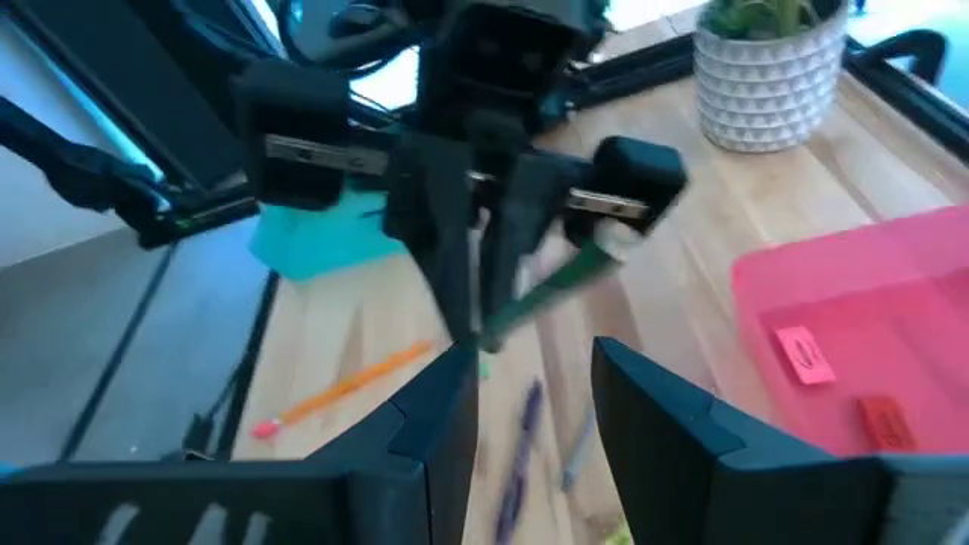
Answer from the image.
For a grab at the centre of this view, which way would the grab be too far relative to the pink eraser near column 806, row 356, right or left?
left

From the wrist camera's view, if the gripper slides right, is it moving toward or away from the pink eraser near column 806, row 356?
toward

